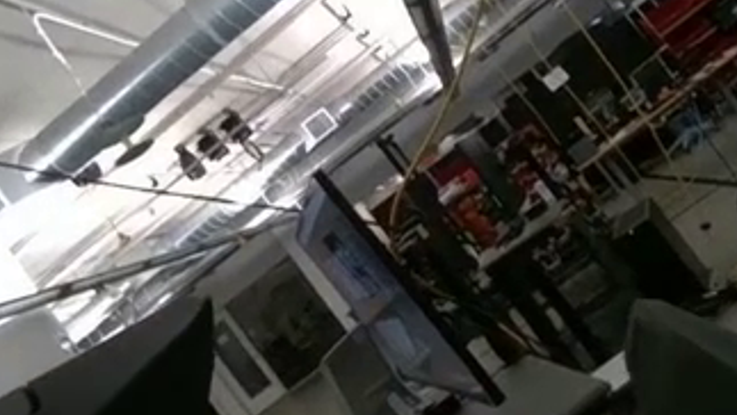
If you stretched a string from the spot at pixel (181, 3) straight to the spot at pixel (500, 94), how long would it be (metres)?
=> 2.40 metres
Let me check the distance from the spot at pixel (571, 53) to the spot at pixel (489, 224). [metres]
=> 2.01 metres
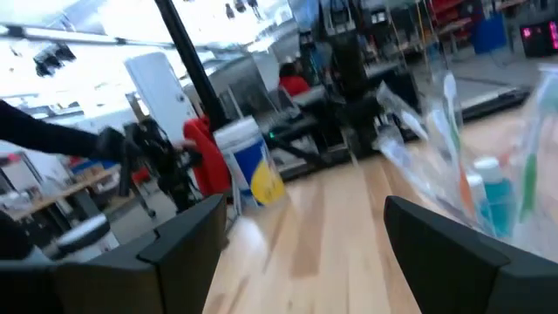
If you stretched a string from the spot at pixel (215, 56) straight to the spot at pixel (183, 259), how long would it be (metres)?
=> 5.36 metres
Let me check the distance from the spot at pixel (258, 226) to the spot at pixel (223, 71). [metres]
=> 4.87 metres
